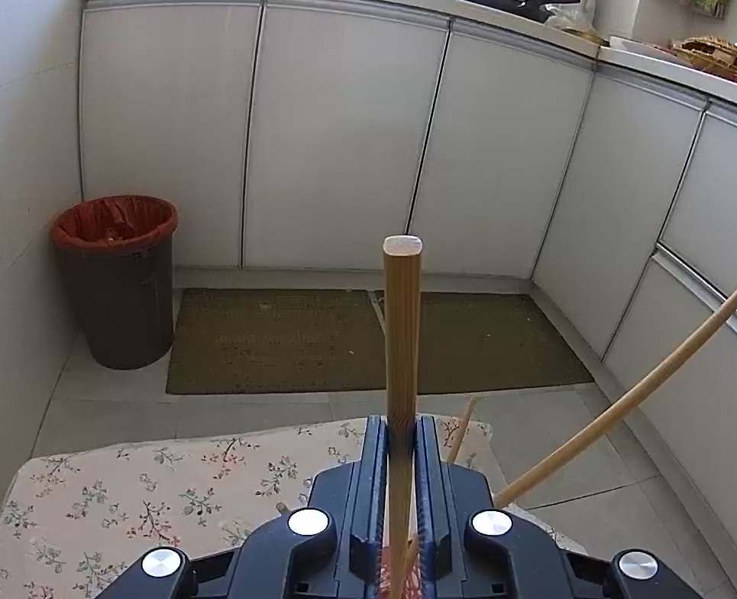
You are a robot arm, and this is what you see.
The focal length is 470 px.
[request] Which is the closer of the two, the floral tablecloth located at x=114, y=520 or the spot at x=514, y=267?
[reply] floral tablecloth located at x=114, y=520
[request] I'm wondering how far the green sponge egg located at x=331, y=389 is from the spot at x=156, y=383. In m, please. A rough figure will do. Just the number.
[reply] not in the image
[request] Distance of the spot at x=436, y=189 from the lens, in m? A rough figure will do. Just the number.
[reply] 1.12
[request] how far away is the spot at x=121, y=66 from the camera in this shot
In m, please. A rough figure will do. Just the number.
[reply] 0.81
[request] Find a red liner. Give the pixel, then the depth in m.
[reply] x=105, y=221, 0.90 metres
